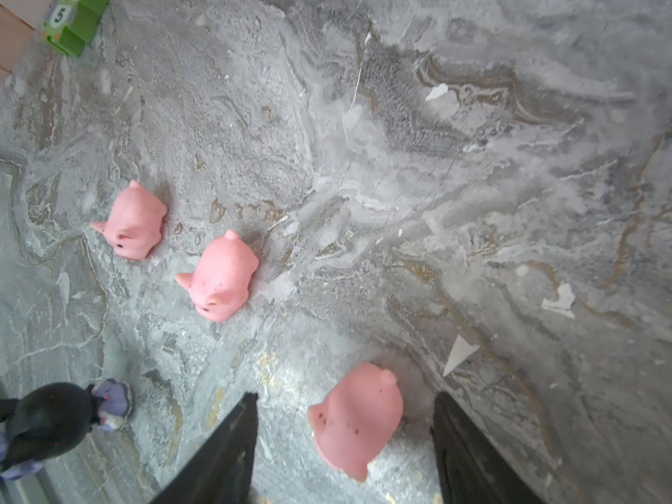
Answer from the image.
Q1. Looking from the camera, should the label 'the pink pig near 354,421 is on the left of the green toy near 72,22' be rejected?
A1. yes

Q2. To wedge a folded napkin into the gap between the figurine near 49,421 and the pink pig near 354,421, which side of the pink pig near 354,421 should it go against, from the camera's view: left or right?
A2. left

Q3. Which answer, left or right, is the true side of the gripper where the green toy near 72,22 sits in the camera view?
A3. left

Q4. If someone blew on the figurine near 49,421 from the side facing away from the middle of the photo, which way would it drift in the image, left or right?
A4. right

